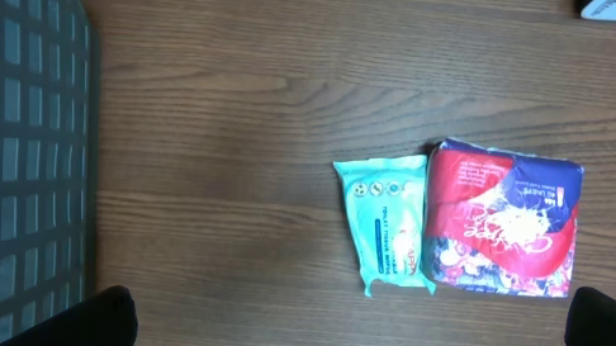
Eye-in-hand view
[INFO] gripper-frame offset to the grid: left by 8 inches; up by 1 inch; forward by 7 inches
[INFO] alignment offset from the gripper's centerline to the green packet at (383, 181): right by 1 inch; down by 4 inches
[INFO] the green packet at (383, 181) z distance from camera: 15 inches
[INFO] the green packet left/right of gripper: right
